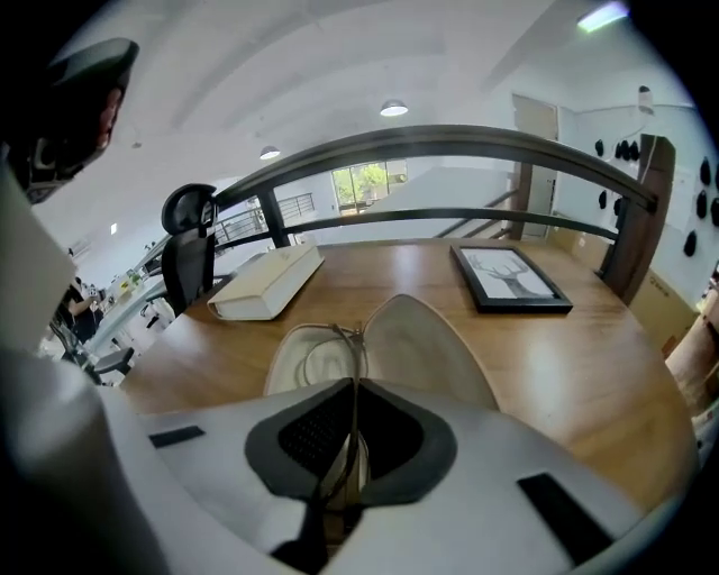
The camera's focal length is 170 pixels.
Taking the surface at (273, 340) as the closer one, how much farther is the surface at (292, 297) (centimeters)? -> 7.9 centimeters
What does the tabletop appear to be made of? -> Brown wood
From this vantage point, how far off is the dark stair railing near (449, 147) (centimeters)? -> 31.4 centimeters
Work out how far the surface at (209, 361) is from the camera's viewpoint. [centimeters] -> 19.3 centimeters
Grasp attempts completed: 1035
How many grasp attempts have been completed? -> 1035 grasp attempts
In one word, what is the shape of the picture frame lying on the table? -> Rectangular
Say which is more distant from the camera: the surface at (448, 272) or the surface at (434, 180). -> the surface at (434, 180)
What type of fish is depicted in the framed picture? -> The framed picture depicts an antlered deer rather than a fish.
